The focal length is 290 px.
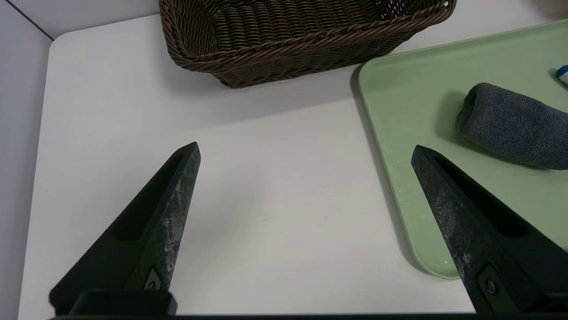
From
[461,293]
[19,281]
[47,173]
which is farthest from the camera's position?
[47,173]

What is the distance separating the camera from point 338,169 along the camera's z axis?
33.4 centimetres

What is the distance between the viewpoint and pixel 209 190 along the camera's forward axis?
1.108 ft

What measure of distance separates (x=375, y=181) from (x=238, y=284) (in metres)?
0.19

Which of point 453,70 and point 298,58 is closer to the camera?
point 298,58

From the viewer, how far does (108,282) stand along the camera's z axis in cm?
6.2

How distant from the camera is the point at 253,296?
0.968ft

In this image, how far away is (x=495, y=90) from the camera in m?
0.30

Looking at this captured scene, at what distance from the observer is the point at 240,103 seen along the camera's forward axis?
0.37 metres

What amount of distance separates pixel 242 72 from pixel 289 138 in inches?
3.70

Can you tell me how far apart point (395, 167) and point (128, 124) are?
1.121 feet

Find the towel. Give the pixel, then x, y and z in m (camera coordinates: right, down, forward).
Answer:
[514,125], at (0.238, -0.038, 0.291)

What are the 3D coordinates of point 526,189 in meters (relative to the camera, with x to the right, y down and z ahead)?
(0.265, 0.030, 0.308)

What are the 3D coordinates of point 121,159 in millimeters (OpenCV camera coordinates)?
(-205, -3, 360)

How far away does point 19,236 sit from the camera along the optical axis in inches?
13.33

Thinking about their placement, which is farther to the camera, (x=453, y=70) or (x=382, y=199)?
(x=453, y=70)

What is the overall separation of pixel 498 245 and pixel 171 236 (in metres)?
0.09

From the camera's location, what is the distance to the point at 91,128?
1.245 feet
